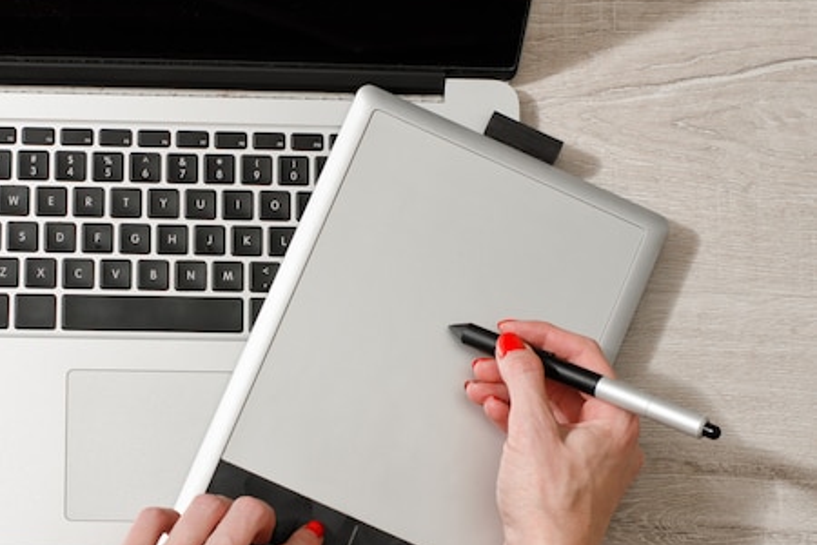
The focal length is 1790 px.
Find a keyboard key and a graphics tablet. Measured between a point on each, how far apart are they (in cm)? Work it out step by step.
Keyboard key: at (153, 313), depth ~ 92.3 cm
Graphics tablet: at (402, 382), depth ~ 90.3 cm
Offset in the image plane ~ 13.2 cm
Depth offset = 92.3 - 90.3 = 2.0 cm
Straight-line distance = sqrt(offset in the image plane**2 + depth offset**2) = sqrt(13.2**2 + 2.0**2) = 13.4 cm
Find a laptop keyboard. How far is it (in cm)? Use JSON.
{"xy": [97, 226], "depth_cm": 92.8}
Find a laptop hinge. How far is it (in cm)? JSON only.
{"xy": [173, 77], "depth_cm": 94.8}
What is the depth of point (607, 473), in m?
0.88
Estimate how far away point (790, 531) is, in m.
0.94
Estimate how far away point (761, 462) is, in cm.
94.4
